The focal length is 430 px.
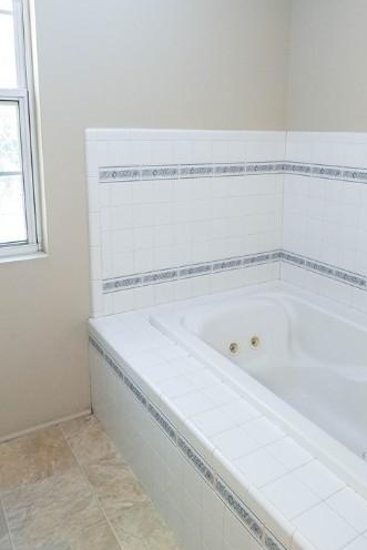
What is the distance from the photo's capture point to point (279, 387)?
2220mm

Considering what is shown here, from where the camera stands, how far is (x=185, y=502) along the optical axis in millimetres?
1465

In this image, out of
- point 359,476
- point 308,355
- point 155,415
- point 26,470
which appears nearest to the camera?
point 359,476

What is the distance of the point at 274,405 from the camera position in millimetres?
1420

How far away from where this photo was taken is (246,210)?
92.2 inches

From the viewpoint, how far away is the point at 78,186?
1.86m

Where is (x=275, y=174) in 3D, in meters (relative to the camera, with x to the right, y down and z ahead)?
(0.52, -0.57, 2.38)

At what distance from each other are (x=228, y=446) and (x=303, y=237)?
141cm

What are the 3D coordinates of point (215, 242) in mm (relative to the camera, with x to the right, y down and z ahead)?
(172, -181, 2296)

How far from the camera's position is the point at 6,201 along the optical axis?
6.04 feet

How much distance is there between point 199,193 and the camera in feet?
7.07

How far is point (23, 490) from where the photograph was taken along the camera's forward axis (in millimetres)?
1789

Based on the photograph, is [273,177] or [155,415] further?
[273,177]

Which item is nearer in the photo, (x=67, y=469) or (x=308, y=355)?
(x=67, y=469)

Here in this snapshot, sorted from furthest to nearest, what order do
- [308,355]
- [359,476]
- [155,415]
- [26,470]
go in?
1. [308,355]
2. [26,470]
3. [155,415]
4. [359,476]

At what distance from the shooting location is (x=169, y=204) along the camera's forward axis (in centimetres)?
209

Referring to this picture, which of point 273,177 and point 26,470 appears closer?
point 26,470

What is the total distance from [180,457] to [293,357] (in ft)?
3.42

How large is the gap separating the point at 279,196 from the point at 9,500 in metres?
1.89

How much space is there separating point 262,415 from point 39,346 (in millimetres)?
1062

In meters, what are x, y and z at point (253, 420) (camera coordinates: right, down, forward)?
(0.22, 0.44, 1.40)

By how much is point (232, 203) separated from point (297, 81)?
75 centimetres

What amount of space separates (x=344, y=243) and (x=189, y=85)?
109cm
